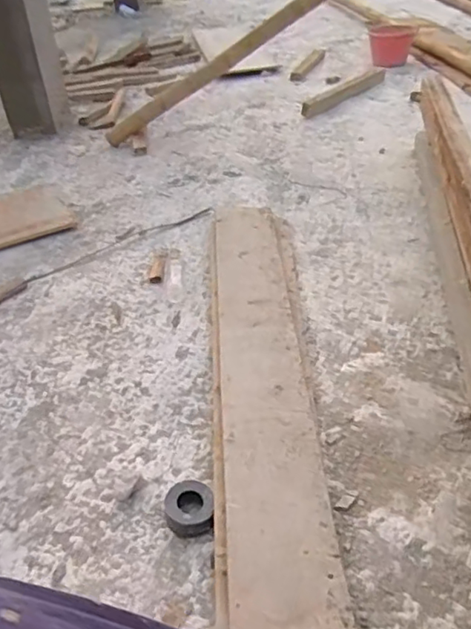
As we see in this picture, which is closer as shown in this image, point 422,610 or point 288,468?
point 422,610

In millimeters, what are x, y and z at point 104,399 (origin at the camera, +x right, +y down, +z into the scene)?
(-270, 173, 1192)

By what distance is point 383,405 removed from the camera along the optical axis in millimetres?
1150

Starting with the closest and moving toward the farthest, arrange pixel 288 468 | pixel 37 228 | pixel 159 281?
pixel 288 468 < pixel 159 281 < pixel 37 228

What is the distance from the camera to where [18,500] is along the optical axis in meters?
1.01

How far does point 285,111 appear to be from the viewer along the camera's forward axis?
91.93 inches

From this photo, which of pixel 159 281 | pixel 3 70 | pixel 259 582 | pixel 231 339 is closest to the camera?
pixel 259 582

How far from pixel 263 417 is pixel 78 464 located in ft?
1.14

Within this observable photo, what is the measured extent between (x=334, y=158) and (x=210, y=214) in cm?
53.3

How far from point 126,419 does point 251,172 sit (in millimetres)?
1069

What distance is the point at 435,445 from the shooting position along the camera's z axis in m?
1.07

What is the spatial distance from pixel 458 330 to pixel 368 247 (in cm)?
42.7

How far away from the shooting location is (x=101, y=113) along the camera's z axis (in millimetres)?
2452

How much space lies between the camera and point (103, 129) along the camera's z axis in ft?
7.51

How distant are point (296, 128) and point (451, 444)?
1.47 metres

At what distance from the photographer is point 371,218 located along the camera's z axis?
1.68 metres

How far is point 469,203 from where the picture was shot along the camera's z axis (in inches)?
45.50

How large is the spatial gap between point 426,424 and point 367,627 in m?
0.40

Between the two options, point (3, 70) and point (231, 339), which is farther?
point (3, 70)

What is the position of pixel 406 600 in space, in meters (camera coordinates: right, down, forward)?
(0.240, 0.404, 0.857)

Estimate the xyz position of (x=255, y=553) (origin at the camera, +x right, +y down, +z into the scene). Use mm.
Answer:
(28, 349, 869)

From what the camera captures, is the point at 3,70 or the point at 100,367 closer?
the point at 100,367

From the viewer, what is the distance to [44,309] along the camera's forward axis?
56.01 inches
